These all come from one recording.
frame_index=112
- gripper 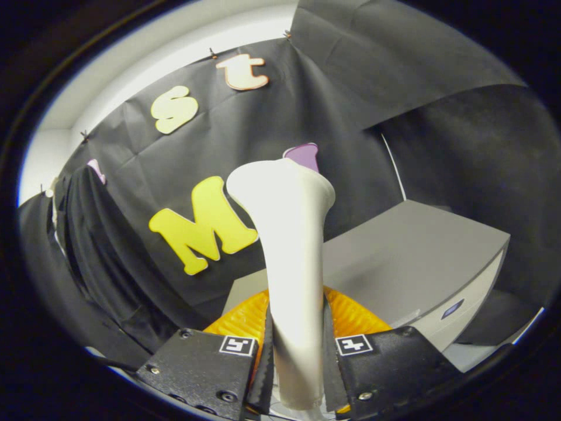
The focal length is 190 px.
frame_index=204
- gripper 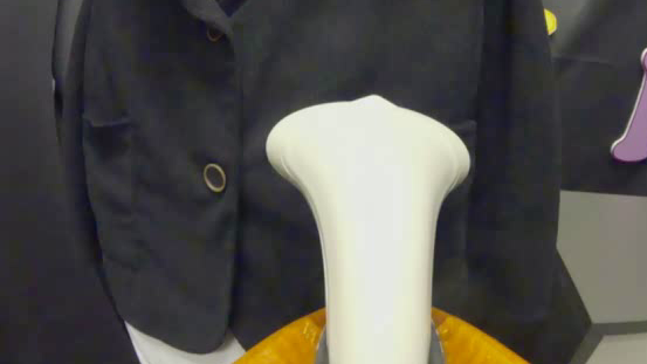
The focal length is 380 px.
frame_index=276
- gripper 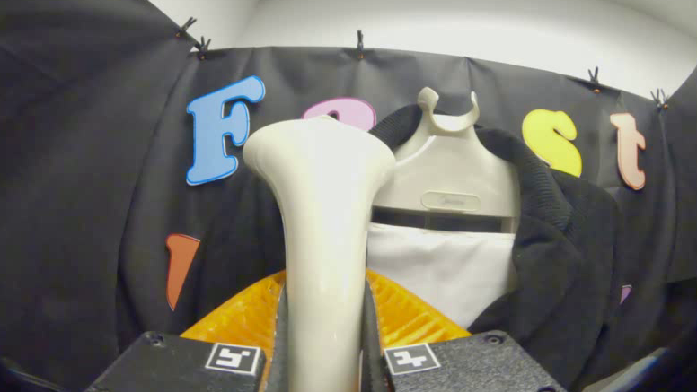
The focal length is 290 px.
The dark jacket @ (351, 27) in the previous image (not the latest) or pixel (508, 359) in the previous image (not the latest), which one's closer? Pixel (508, 359) in the previous image (not the latest).
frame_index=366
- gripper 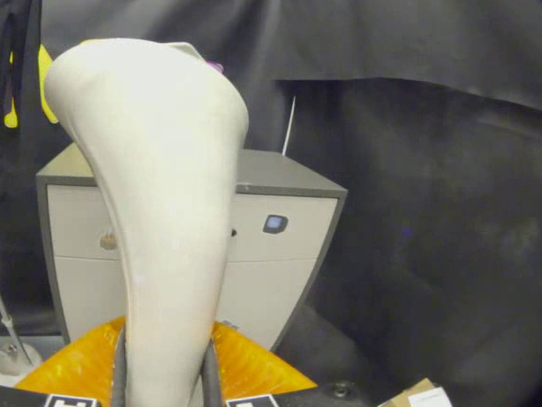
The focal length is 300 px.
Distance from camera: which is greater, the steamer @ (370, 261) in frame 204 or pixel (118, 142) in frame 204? Pixel (118, 142) in frame 204.
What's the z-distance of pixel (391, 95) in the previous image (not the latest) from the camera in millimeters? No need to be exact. 719 mm.
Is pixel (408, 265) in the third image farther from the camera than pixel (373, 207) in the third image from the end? Yes.
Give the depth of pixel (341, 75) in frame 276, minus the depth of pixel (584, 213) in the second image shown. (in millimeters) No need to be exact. 433 mm.
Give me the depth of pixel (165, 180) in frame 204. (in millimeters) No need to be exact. 291 mm.
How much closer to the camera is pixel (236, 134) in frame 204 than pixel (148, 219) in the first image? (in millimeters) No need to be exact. 345 mm.
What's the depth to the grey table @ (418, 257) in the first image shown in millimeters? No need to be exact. 225 mm.
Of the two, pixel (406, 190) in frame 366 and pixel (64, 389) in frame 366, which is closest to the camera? Pixel (64, 389) in frame 366.
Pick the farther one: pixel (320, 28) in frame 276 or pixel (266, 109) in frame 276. Pixel (320, 28) in frame 276.
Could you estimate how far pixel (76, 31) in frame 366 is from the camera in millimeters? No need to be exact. 607 mm.
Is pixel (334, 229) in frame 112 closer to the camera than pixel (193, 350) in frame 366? No.
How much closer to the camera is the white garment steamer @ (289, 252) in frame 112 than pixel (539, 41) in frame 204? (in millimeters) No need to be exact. 103 mm.
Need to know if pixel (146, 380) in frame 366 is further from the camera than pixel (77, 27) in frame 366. No.
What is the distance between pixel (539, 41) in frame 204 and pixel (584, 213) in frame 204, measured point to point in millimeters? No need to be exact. 229 mm.
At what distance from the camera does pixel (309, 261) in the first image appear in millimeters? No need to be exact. 113 mm.
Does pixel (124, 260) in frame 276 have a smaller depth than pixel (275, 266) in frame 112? No.
